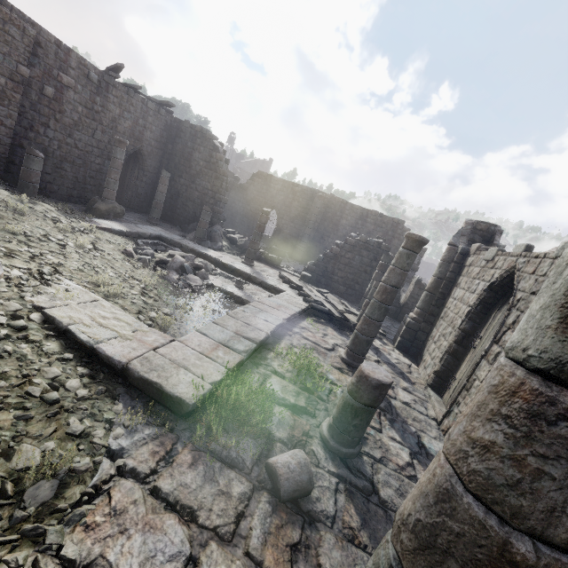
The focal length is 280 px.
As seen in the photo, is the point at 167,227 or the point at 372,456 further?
the point at 167,227

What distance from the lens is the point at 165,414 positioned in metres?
4.14

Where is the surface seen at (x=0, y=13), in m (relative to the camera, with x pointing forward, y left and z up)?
(10.22, 10.20, 9.72)

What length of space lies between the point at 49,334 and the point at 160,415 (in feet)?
7.33

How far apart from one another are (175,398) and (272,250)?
68.3 feet

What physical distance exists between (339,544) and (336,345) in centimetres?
596

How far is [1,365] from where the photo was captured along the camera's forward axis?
362 cm

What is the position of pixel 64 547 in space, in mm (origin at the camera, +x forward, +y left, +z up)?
(2410, 1864, -2233)

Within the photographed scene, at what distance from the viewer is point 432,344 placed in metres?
10.0

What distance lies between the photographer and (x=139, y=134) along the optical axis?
17.8 meters

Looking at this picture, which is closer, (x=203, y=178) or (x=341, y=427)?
(x=341, y=427)

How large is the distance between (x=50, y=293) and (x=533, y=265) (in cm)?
1008

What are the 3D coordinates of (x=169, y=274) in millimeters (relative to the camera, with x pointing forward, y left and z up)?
(10336, 4151, 339)

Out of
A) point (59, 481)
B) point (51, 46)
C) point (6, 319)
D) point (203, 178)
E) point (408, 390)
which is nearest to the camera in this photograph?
point (59, 481)

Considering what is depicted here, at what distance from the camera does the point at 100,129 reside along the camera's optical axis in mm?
15531

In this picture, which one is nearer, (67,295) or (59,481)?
(59,481)

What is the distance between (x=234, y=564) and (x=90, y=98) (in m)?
19.3

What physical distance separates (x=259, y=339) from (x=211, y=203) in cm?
1538

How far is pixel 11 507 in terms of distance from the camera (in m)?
2.49

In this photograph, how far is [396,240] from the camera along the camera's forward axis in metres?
25.5

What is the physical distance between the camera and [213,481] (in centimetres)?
347

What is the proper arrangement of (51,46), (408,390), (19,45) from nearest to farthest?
(408,390) → (19,45) → (51,46)

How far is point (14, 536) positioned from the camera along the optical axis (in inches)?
91.6
